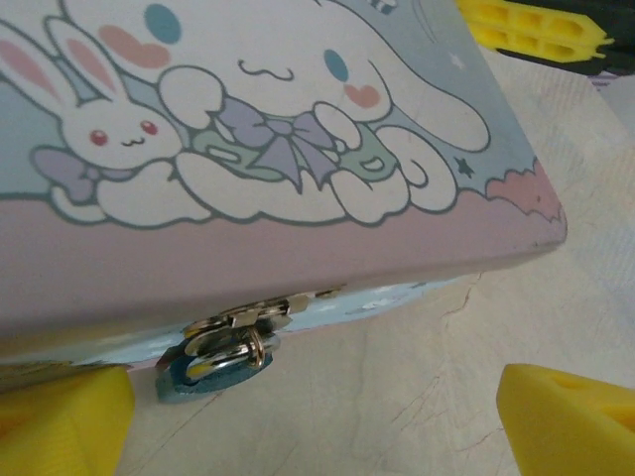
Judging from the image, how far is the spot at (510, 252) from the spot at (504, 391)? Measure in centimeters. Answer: 3.4
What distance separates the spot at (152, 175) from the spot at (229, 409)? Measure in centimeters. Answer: 8.3
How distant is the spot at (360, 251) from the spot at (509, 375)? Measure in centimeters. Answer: 5.3
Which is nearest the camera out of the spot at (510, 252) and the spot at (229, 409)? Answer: spot at (510, 252)
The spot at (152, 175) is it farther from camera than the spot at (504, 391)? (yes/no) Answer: No.
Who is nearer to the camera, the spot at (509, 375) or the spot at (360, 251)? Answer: spot at (360, 251)
